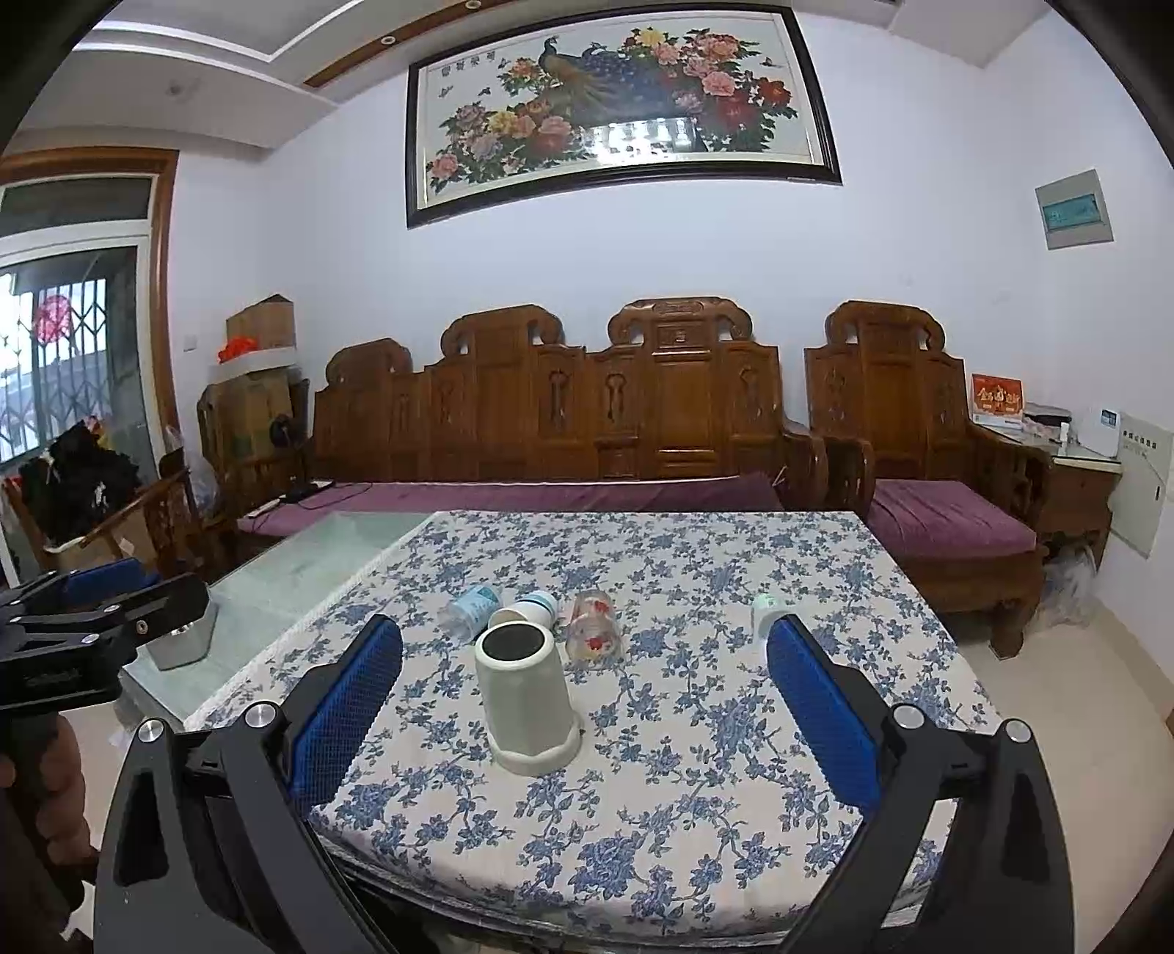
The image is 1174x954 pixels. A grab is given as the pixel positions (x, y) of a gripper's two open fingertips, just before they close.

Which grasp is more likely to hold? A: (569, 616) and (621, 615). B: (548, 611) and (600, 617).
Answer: A

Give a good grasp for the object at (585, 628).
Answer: [[565, 627], [622, 619]]

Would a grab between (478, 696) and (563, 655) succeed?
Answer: Yes

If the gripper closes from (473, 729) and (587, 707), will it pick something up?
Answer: No

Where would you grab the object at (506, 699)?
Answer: [[469, 684], [571, 665]]

